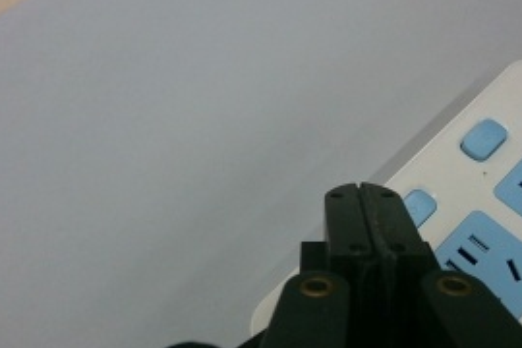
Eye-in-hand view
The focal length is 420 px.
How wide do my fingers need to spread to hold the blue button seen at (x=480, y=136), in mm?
12 mm
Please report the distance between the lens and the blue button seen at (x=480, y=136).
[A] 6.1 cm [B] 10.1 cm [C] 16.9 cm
[C] 16.9 cm
